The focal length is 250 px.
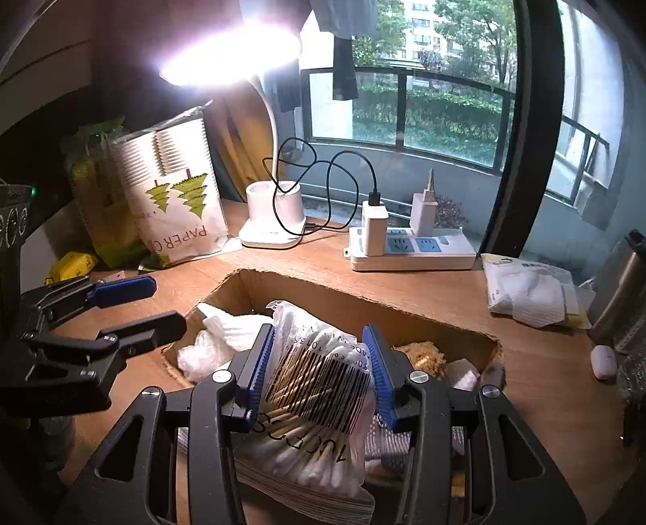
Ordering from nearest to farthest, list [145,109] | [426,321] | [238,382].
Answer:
[238,382] < [426,321] < [145,109]

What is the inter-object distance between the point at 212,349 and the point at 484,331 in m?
0.289

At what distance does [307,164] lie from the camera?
17.32 inches

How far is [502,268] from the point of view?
0.933 feet

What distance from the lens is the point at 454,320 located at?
0.262 m

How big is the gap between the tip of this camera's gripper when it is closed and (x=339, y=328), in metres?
0.106

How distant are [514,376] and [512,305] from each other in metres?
0.091

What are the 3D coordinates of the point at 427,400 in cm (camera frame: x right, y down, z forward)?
(3.4, 4.3, 6.5)

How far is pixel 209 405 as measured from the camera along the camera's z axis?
0.204 feet

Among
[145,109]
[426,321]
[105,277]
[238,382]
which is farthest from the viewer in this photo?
[105,277]

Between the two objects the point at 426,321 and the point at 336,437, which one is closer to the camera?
the point at 336,437

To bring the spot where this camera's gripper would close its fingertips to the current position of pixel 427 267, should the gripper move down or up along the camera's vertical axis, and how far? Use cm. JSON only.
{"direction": "up", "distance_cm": 3.1}

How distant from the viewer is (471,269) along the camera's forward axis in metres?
0.325

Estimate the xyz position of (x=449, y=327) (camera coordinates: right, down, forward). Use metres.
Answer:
(0.106, 0.052, 0.177)

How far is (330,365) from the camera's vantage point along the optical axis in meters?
0.093

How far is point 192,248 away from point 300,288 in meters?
0.222

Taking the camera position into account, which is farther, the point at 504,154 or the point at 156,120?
the point at 504,154

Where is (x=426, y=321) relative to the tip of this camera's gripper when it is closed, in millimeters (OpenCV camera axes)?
(86, 10, 56)

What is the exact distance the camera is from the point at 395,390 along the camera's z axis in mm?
73

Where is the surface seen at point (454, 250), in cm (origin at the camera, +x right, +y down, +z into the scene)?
(19.6, -2.0, 32.2)

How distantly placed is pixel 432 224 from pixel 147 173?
1.344 ft

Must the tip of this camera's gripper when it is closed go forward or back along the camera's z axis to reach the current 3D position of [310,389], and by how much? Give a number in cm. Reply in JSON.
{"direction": "back", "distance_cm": 3.4}

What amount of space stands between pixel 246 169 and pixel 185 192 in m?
0.162

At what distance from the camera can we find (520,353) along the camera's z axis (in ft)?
0.679

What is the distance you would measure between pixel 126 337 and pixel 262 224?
1.055ft

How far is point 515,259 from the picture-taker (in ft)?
0.940
